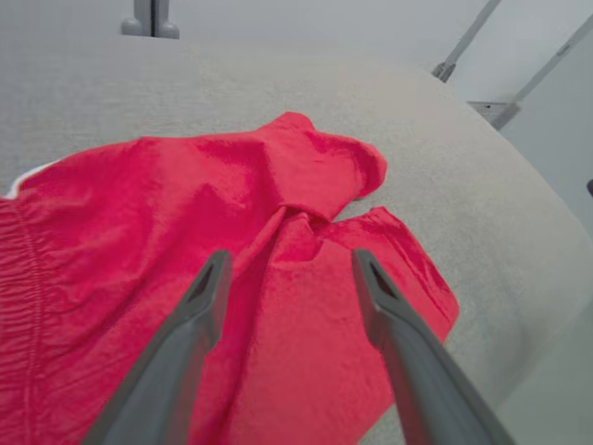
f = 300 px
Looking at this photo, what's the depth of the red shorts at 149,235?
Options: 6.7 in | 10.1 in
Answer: 6.7 in
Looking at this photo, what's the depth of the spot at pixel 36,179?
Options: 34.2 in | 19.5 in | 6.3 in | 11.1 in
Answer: 6.3 in
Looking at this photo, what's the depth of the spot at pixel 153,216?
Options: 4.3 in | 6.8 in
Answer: 6.8 in
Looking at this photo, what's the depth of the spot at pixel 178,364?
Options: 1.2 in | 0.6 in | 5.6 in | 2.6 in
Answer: 2.6 in
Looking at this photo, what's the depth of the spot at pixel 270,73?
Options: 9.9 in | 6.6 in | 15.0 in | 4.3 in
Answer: 15.0 in
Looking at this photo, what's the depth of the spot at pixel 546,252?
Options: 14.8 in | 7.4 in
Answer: 14.8 in
